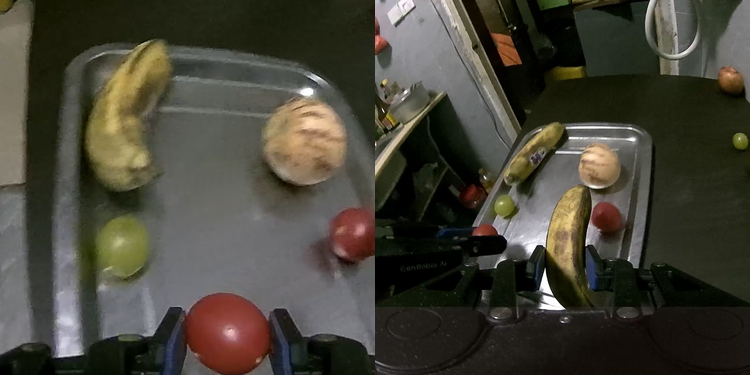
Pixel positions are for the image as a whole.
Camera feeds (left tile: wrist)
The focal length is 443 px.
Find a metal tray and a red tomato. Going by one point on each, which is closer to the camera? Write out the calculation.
Metal tray: at (71, 169), depth ≈ 22.1 cm
Red tomato: at (227, 333), depth ≈ 14.0 cm
Compare the depths: 14.0 < 22.1
Closer: red tomato
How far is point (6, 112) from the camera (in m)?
1.17
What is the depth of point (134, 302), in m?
0.21
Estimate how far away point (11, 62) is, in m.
1.29
